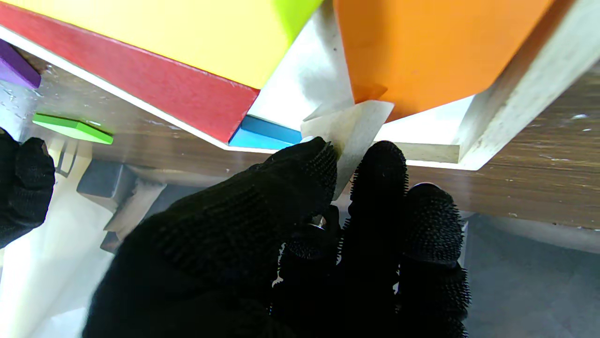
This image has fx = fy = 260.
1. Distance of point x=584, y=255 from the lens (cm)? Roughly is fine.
32
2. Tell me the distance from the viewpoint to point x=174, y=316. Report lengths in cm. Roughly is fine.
5
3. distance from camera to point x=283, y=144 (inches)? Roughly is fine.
6
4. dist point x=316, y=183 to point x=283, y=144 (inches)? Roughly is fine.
3
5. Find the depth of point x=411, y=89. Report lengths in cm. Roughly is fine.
7
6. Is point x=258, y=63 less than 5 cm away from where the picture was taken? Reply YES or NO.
NO.
